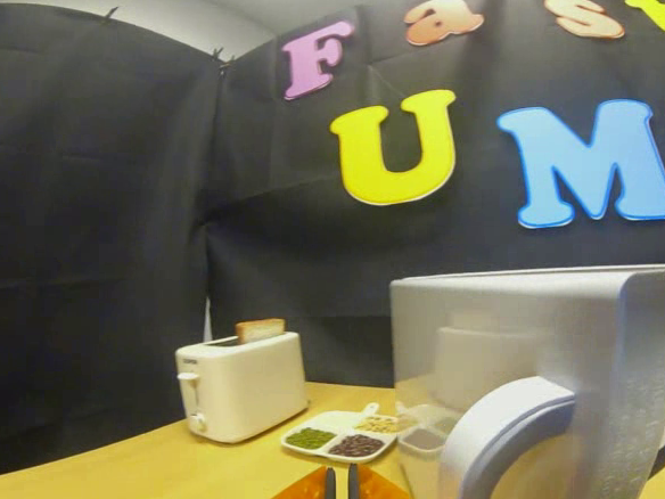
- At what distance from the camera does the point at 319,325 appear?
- 0.850m.
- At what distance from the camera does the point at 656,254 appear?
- 0.485m.
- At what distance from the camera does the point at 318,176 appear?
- 0.914m.
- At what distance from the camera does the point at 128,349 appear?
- 0.821m.
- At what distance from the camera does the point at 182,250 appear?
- 1.010m.
